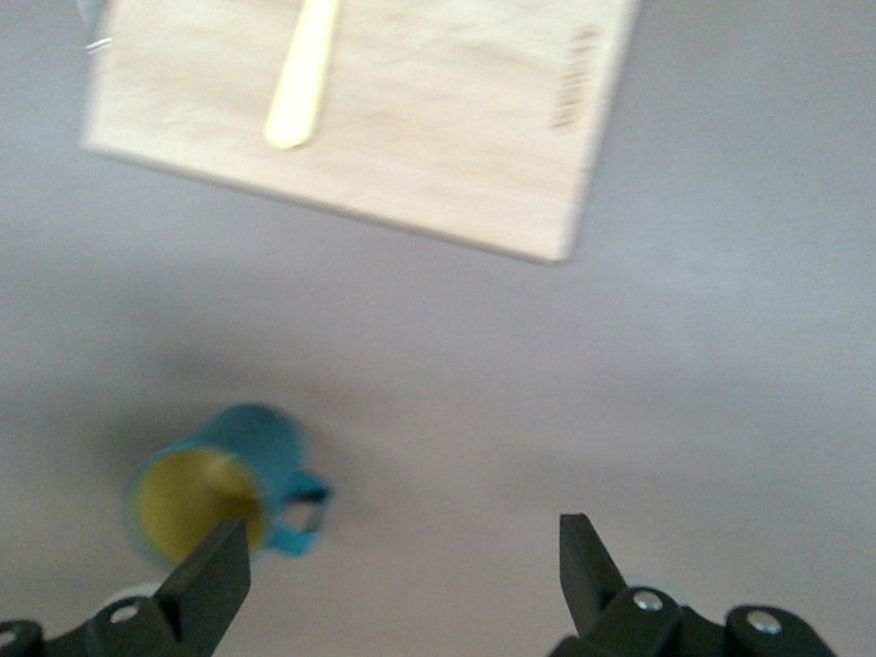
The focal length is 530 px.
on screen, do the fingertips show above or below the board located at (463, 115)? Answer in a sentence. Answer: The fingertips appear below the board located at (463, 115) in the frame.
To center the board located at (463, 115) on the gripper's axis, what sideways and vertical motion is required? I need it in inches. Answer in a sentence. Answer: The gripper should go 1.1 inches to the right and 7.1 inches up.
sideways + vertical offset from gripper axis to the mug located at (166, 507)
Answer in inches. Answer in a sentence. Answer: The sideways and vertical offset from the gripper's axis to the mug located at (166, 507) is 6.4 inches to the left and 2.8 inches down.
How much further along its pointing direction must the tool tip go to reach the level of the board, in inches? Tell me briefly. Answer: Still 8.3 inches.
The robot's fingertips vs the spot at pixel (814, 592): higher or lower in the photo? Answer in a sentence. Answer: The robot's fingertips are higher in the photo.
